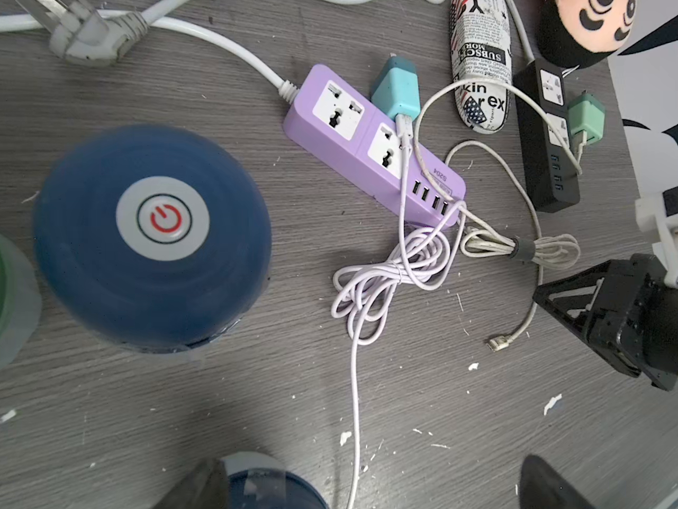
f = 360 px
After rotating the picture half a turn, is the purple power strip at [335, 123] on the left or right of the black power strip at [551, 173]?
right

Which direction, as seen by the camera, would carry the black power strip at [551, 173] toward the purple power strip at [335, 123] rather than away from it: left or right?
left

